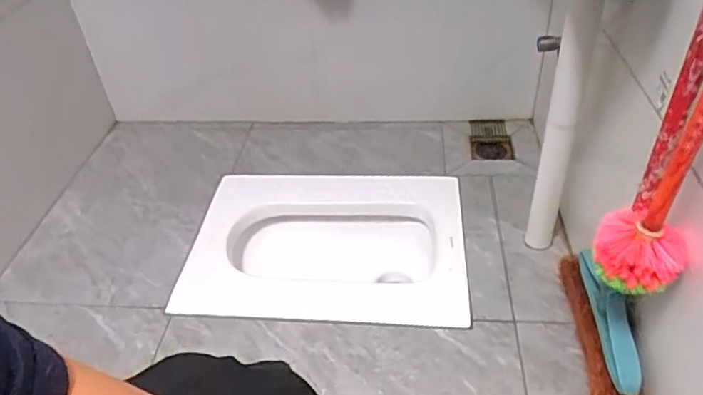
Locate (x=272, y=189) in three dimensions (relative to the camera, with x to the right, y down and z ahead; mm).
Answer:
(-172, -18, 1211)

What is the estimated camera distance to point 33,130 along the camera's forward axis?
1.33 m

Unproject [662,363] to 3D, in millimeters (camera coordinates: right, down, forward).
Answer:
(376, 201, 676)

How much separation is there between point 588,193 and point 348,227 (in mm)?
487

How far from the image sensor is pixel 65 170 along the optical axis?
1321mm

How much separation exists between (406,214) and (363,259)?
0.14 m

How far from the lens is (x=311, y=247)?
4.035 ft

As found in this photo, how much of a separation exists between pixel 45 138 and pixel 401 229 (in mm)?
853

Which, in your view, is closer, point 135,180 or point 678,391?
point 678,391

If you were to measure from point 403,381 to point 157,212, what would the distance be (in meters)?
0.66

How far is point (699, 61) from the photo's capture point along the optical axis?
52.1cm

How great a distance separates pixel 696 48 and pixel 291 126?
1.04m

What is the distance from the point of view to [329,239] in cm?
122.0

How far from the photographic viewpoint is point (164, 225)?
1172mm

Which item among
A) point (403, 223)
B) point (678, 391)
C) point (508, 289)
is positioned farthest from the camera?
point (403, 223)

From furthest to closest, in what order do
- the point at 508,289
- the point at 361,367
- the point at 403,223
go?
the point at 403,223 > the point at 508,289 > the point at 361,367

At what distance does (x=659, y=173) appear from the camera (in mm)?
604

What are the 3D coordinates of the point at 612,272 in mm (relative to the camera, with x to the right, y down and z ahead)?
(287, 82, 614)

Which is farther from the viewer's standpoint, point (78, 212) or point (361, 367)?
point (78, 212)

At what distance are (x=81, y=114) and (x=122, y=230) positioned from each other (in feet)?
1.00

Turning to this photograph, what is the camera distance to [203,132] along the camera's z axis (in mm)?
1426

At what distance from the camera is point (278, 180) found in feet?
3.99

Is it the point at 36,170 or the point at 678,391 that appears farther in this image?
the point at 36,170
